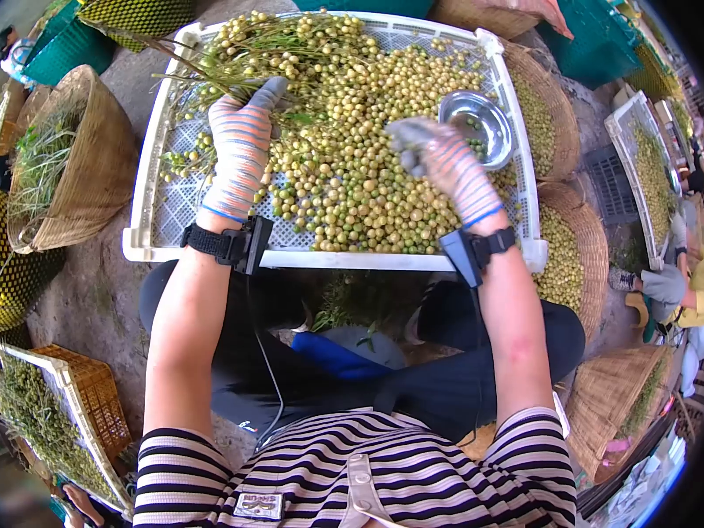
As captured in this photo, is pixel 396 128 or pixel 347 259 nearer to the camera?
pixel 396 128

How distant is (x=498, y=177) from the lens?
0.482 metres

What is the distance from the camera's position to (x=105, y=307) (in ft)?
2.174

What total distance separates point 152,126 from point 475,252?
636 millimetres

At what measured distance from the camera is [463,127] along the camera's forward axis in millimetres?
441

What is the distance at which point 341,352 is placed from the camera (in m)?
0.526

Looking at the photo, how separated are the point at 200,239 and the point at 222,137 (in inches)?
3.91

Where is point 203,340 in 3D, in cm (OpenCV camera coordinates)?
(-14.5, 7.7, 23.2)

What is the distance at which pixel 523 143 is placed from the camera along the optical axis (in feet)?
1.508

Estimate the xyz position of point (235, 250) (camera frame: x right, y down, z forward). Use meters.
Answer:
(-0.112, -0.013, 0.245)

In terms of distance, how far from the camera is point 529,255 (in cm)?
47.3

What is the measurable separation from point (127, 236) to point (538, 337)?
66.3 centimetres

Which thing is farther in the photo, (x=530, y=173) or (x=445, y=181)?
(x=530, y=173)

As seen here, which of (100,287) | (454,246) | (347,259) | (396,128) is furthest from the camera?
(100,287)

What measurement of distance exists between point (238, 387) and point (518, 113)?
754 millimetres

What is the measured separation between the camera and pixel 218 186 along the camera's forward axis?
22.1 centimetres

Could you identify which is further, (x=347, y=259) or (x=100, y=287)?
(x=100, y=287)

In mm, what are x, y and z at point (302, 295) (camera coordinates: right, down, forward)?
(-125, 81, 677)

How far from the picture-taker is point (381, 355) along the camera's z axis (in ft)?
1.890

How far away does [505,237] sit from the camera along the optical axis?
0.284 meters

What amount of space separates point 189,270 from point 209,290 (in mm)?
29

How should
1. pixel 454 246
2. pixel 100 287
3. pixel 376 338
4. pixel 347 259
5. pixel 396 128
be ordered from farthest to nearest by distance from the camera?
pixel 100 287
pixel 376 338
pixel 347 259
pixel 396 128
pixel 454 246

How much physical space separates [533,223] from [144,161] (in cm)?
80.1
